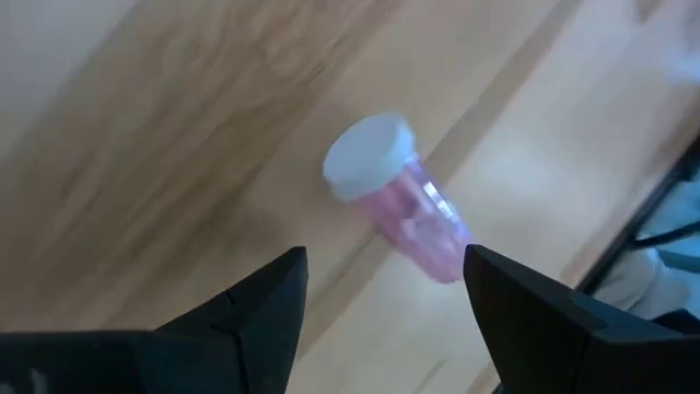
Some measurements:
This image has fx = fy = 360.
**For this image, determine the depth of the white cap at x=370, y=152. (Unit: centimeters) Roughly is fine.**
10 centimeters

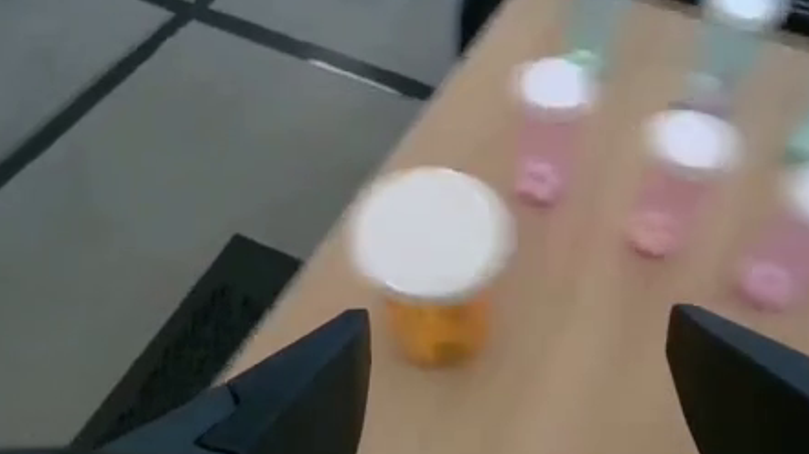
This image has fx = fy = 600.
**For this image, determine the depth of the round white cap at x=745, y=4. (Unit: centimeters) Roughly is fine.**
24 centimeters

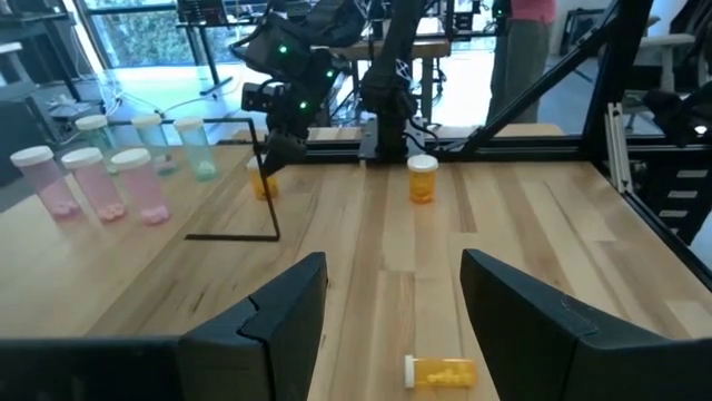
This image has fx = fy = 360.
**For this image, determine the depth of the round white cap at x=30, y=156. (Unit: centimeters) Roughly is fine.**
30 centimeters

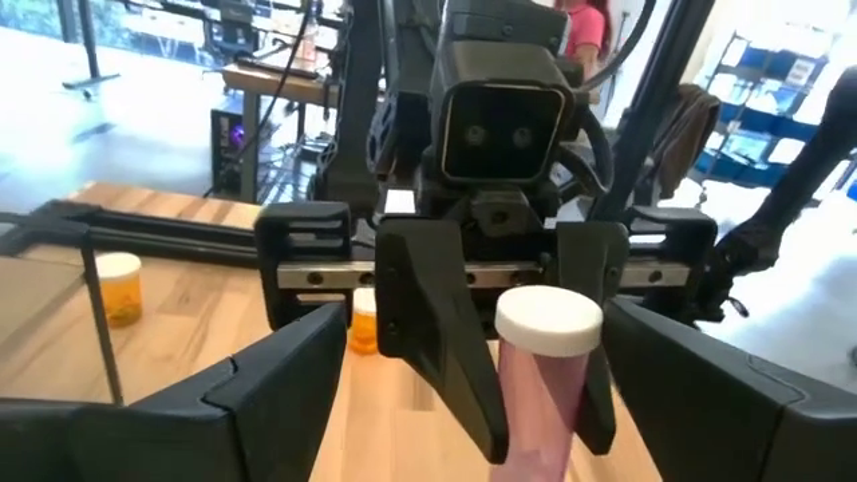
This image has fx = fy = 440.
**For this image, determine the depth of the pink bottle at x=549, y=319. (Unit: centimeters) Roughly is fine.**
10 centimeters

